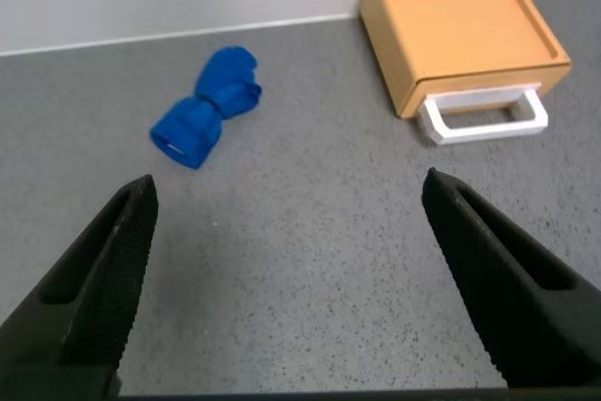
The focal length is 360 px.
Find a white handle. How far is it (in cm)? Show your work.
Location: (519, 94)
Opposite edges: (422, 121), (543, 107)
Size in pixels = √((543 − 422)² + (121 − 107)²) = 122 px
Physical size ≈ 15.2 cm
Distance from the camera = focal length × physical size ÷ size in pixels = 360 × 15.2 ÷ 122 = 44.9 cm
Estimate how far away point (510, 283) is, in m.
0.078
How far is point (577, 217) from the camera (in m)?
0.427
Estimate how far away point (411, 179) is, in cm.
45.0
